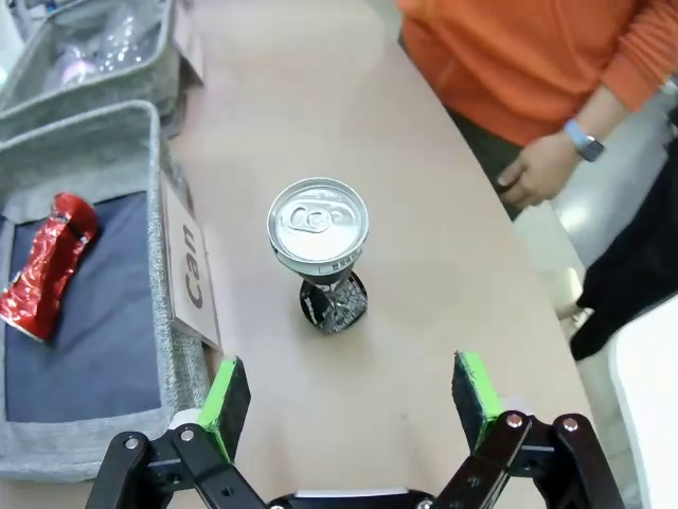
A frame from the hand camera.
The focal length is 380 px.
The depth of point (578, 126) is 0.401 m.
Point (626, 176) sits 1.680 m from the camera.
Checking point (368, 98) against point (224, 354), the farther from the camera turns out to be point (368, 98).
